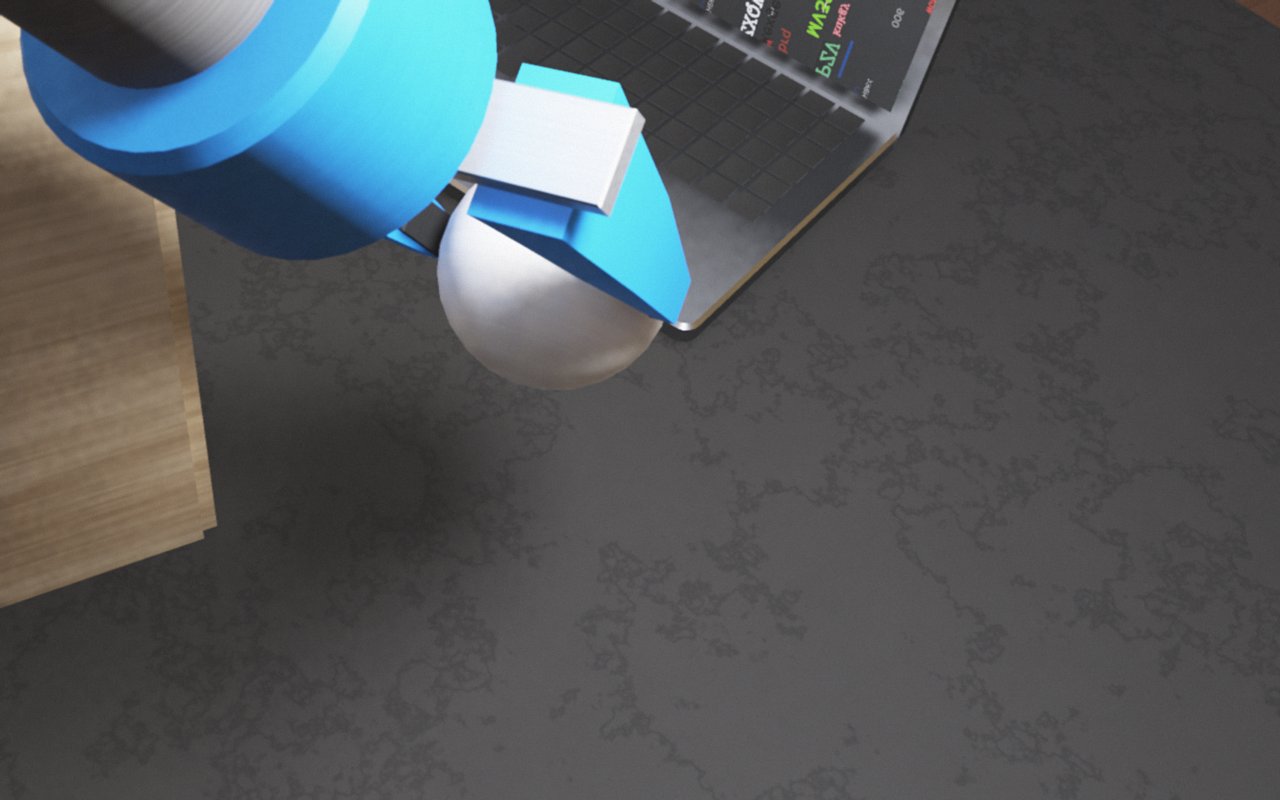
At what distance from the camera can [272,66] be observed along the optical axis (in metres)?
0.235

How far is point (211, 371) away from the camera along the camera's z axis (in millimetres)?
599

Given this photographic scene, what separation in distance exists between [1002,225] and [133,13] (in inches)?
23.00

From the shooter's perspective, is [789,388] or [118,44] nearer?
[118,44]

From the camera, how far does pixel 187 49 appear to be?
0.230m

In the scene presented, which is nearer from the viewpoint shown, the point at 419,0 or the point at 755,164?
the point at 419,0

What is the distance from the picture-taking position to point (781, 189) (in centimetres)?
71.0

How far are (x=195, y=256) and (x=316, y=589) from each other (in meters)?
0.186

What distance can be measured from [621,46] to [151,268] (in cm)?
39.0

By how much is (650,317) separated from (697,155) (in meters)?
0.347

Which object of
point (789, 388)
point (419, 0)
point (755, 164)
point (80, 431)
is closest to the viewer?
point (419, 0)

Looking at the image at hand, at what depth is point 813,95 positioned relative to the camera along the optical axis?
30.05 inches

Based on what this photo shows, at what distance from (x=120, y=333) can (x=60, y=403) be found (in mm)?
33

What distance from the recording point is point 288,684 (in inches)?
20.20

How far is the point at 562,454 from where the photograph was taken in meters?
0.599

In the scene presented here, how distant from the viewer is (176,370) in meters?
0.471

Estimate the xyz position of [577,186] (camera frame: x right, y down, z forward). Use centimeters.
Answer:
(-1.2, -4.1, 27.0)

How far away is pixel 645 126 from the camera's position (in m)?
0.725

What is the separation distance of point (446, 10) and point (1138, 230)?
0.576 m

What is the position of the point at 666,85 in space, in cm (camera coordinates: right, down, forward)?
(1.4, -16.6, 75.1)

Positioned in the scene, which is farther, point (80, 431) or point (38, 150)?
point (80, 431)

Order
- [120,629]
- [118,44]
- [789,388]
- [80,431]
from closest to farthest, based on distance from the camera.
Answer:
[118,44] < [80,431] < [120,629] < [789,388]

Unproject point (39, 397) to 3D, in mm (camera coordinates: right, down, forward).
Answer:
(-190, -1, 449)
